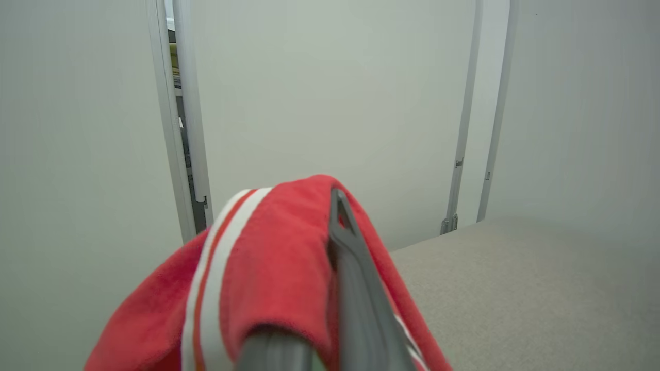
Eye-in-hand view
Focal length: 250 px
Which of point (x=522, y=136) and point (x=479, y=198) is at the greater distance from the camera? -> point (x=479, y=198)
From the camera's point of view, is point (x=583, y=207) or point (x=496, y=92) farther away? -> point (x=496, y=92)
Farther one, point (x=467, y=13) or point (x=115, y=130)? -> point (x=467, y=13)
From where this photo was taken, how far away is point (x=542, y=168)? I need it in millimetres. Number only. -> 876
